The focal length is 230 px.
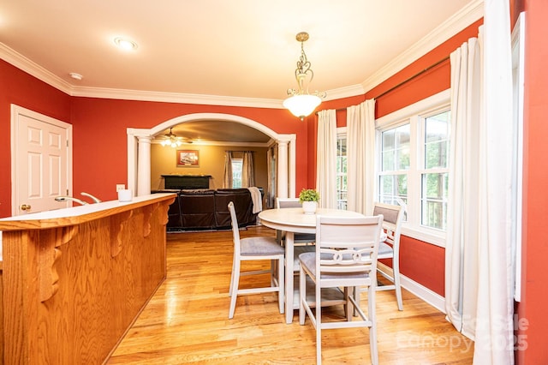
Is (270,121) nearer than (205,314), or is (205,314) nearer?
(205,314)

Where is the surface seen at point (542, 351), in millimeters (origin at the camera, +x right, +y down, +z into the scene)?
(1099, 692, 952)

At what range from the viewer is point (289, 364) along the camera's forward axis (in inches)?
58.0

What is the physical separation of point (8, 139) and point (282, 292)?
326 cm

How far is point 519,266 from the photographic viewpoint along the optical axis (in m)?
1.09

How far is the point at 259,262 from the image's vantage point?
3.32 metres

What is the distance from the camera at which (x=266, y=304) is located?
7.19ft

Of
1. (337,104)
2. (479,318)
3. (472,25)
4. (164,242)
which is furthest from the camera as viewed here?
(337,104)

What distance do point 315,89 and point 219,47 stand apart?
65.4 inches

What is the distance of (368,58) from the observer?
8.71ft

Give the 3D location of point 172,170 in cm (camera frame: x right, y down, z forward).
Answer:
(-382, -43, 874)

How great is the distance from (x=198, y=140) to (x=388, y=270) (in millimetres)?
7452

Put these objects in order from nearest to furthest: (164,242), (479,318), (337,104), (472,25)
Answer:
(479,318) < (472,25) < (164,242) < (337,104)

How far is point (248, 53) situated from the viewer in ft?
8.30

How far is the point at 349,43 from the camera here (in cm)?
234

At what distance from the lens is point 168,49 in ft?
8.08

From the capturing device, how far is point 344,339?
171 cm

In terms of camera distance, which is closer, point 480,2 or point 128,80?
point 480,2

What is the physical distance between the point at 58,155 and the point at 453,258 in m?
4.74

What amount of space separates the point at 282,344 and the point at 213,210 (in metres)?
3.98

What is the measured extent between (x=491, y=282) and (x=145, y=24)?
3.07 meters

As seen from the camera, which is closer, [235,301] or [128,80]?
[235,301]

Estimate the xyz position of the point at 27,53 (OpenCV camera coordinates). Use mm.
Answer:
(-2668, -1397, 2520)
